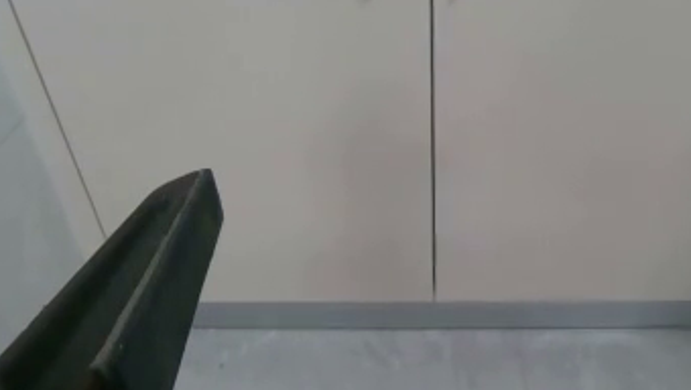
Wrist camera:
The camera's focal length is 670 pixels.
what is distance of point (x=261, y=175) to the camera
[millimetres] About 780 millimetres.
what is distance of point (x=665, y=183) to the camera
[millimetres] About 731 millimetres.
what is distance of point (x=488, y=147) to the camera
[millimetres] About 725 millimetres.
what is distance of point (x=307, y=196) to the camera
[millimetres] About 793 millimetres.
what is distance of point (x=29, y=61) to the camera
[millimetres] About 716 millimetres.
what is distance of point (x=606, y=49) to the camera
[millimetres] About 638 millimetres.
